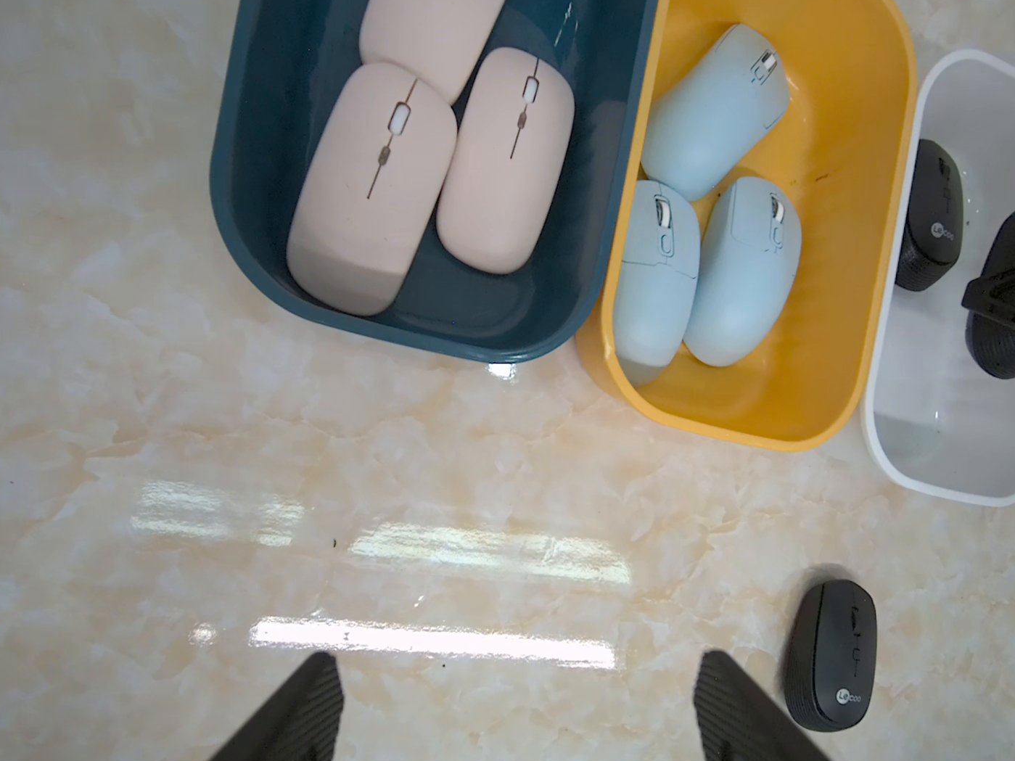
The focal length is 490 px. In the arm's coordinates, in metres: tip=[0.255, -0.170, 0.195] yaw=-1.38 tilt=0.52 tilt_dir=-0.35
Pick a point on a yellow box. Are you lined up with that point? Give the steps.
Yellow box: at (777, 402)
Going straight down, the gripper lands at: (429, 494)
Gap right in the image ≈ 0.215 m
Gap up in the image ≈ 0.046 m
Image right, in the arm's axes = (cos(yaw), sin(yaw)) = (cos(-1.38), sin(-1.38)) = (0.190, -0.982)
Image up, in the arm's axes = (-sin(yaw), cos(yaw)) = (0.982, 0.190)
Move = gap right × image right + gap up × image up = 0.215 × (0.190, -0.982) + 0.046 × (0.982, 0.190) = (0.086, -0.202) m
Goal = tip + move = (0.255, -0.170) + (0.086, -0.202) = (0.341, -0.372) m
Length of the move = √(0.086² + (-0.202)²) = 0.220 m
Lined up (within 0.02 m)? 0.220 ≥ 0.02, so no
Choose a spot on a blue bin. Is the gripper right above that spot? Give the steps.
Blue bin: at (463, 312)
Going straight down, the gripper lands at: (429, 494)
Gap right in the image ≈ 0.020 m
Gap up in the image ≈ 0.096 m
Image right, in the arm's axes = (cos(yaw), sin(yaw)) = (cos(-1.38), sin(-1.38)) = (0.190, -0.982)
Image up, in the arm's axes = (-sin(yaw), cos(yaw)) = (0.982, 0.190)
Move = gap right × image right + gap up × image up = 0.020 × (0.190, -0.982) + 0.096 × (0.982, 0.190) = (0.098, -0.001) m
Goal = tip + move = (0.255, -0.170) + (0.098, -0.001) = (0.353, -0.171) m
Length of the move = √(0.098² + (-0.001)²) = 0.098 m
Lined up (within 0.02 m)? 0.098 ≥ 0.02, so no
